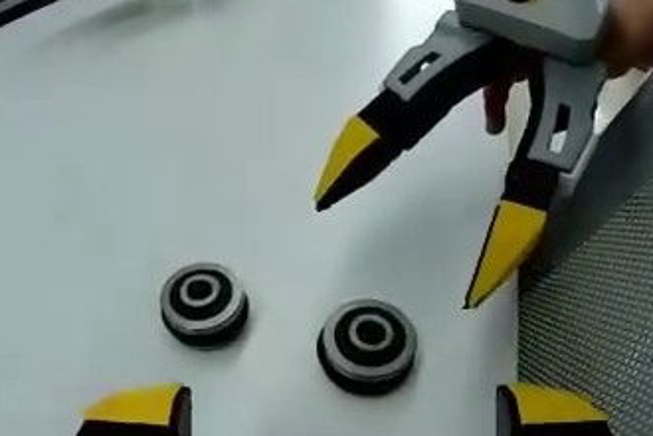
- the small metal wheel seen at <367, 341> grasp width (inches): 1.7
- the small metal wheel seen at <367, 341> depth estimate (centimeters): 17.5
